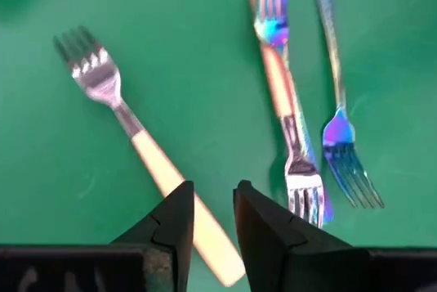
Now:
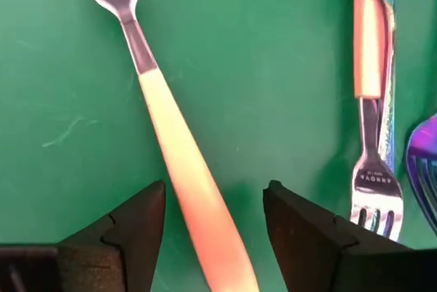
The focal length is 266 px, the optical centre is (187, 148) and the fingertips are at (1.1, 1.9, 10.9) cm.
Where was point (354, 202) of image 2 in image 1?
[289, 188]
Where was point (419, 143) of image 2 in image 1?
[329, 137]
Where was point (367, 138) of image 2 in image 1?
[291, 142]
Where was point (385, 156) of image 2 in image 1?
[306, 151]
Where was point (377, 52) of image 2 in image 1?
[283, 85]
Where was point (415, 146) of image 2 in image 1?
[327, 140]
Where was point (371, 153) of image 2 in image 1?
[295, 151]
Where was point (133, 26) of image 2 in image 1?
[121, 108]
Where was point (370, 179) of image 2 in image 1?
[297, 169]
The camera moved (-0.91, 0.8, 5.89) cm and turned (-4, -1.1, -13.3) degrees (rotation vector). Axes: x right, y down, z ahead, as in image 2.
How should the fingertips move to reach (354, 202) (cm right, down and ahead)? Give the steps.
Match in image 1: (289, 188)
Lens distortion: small
Corrected for the turn = (289, 188) rotated by (4, 1.1, 13.3) degrees = (284, 192)
Parallax in x = 284 - 354 = -70 px
Pixels from centre = 284 - 187 = 97 px
Depth = (focal length * move right - pixels from centre * move ahead) / parallax = (266 * (-0.91) - 97 * 5.89) / (-70) = (-242.06 - 571.33) / (-70) = -813.39 / (-70) = 11.6 cm
Right of the camera = (x - centre x) * depth / focal length = (354 - 187) * 11.6 / 266 = 7.3 cm
Down from the camera = (y - centre y) * depth / focal length = (202 - 148) * 11.6 / 266 = 2.4 cm
Offset = (right, down, depth) - fingertips = (7.3, 2.4, 11.6) - (1.1, 1.9, 10.9) = (6.2, 0.5, 0.7) cm
Would the fingertips close on that exact spot? no
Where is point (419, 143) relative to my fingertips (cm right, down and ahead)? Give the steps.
Match in image 1: (329, 137)
Lens distortion: small
Corrected for the turn = (329, 137) rotated by (4, 1.1, 13.3) degrees = (337, 152)
Parallax in x = 337 - 419 = -82 px
Pixels from centre = 337 - 187 = 150 px
Depth = (focal length * move right - pixels from centre * move ahead) / parallax = (266 * (-0.91) - 150 * 5.89) / (-82) = (-242.06 - 883.5) / (-82) = -1125.56 / (-82) = 13.7 cm
Right of the camera: about 12.1 cm
Down from the camera: about -0.2 cm
Offset = (right, down, depth) - fingertips = (12.1, -0.2, 13.7) - (1.1, 1.9, 10.9) = (11.0, -2.1, 2.8) cm
Would the fingertips close on that exact spot? no
